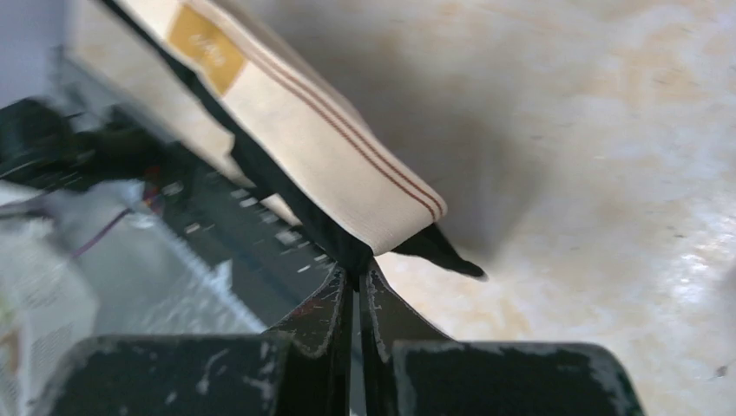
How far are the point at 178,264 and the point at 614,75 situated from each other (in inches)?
18.83

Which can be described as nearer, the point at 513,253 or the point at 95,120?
the point at 513,253

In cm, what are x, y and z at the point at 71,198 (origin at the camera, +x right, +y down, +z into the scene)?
(-50.0, -2.0, 62.4)

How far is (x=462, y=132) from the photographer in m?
0.25

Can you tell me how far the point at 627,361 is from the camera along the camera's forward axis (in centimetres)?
21.9

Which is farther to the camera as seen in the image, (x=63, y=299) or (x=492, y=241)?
(x=63, y=299)

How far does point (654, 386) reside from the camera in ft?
0.70

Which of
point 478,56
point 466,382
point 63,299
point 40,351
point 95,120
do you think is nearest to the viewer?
point 466,382

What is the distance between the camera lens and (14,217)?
0.63 metres

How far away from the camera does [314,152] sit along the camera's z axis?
152 millimetres

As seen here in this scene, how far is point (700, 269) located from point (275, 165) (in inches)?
8.82

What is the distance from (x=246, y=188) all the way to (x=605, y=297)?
0.32m

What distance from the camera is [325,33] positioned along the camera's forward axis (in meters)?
0.30

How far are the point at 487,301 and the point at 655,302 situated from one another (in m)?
0.10

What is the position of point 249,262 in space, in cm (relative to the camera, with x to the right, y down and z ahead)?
(-12.4, 5.4, 39.2)

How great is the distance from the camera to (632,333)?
0.709 feet

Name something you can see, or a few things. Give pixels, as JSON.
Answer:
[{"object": "band", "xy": [330, 165]}]

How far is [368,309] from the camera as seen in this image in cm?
9.1
